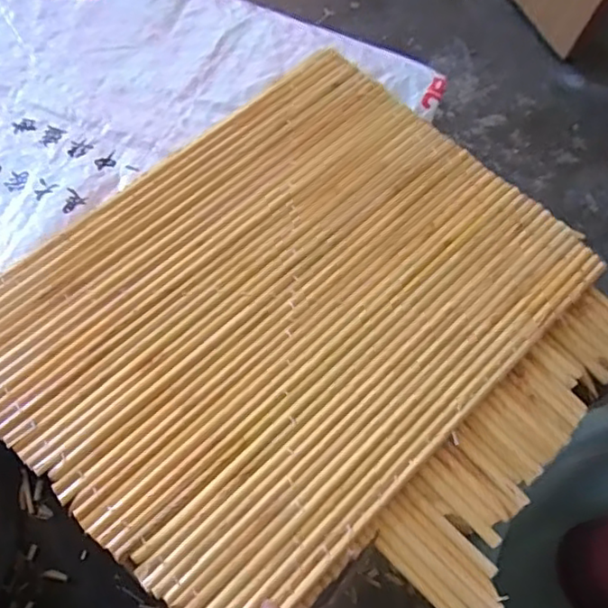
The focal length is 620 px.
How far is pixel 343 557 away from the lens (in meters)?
0.41

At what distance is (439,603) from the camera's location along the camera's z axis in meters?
0.41

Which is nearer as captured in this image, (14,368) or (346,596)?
(14,368)

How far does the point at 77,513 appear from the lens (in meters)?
0.38

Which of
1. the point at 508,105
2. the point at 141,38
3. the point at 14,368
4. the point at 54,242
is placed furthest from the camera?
the point at 508,105

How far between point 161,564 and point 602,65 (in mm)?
1229

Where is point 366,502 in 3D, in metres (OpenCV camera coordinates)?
(0.043, 0.139, 0.426)

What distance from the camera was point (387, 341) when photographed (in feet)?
1.62

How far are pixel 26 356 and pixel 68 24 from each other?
378mm

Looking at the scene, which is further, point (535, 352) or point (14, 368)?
point (535, 352)

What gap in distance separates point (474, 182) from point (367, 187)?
0.09 metres

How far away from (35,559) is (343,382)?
0.43m

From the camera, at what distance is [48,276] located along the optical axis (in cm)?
45.3

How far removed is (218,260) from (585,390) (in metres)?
0.31

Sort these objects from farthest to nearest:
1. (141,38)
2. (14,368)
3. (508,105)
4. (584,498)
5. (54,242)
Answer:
(508,105), (584,498), (141,38), (54,242), (14,368)

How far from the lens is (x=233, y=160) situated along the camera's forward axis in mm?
540

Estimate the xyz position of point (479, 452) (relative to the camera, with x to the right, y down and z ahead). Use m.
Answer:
(0.128, 0.112, 0.467)

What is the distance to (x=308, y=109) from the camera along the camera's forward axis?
58.4cm

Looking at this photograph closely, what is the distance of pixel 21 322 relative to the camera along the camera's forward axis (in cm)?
43.3

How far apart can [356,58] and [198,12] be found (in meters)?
0.16

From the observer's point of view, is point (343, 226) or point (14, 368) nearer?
point (14, 368)

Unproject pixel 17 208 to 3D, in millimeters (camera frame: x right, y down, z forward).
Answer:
(-246, -81, 517)

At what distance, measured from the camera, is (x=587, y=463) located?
680 mm
